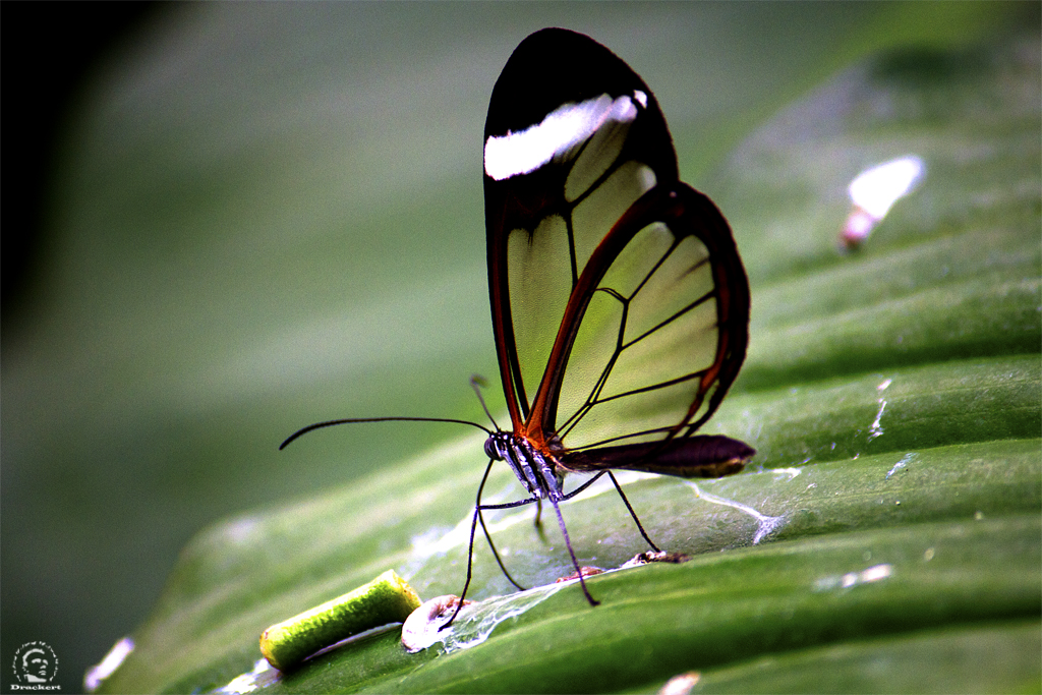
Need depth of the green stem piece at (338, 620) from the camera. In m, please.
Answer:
That's 0.051 m.
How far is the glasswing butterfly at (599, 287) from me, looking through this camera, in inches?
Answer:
2.2 in, roughly.
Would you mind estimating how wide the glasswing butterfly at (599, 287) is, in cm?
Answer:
roughly 3.1 cm
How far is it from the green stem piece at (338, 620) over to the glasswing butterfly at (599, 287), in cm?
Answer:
roughly 2.6 cm
